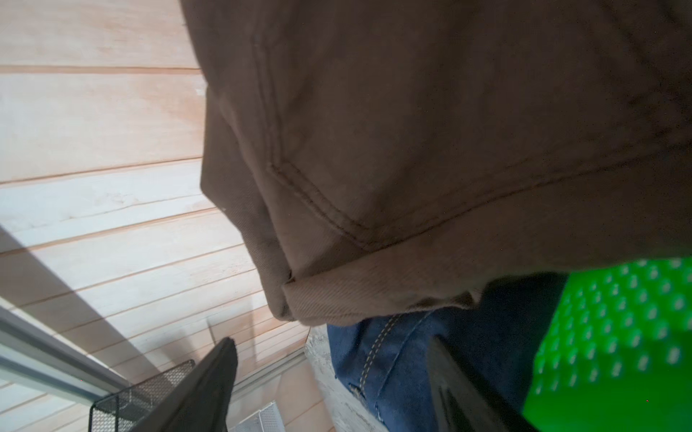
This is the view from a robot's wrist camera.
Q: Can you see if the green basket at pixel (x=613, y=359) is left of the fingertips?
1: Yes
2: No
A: 2
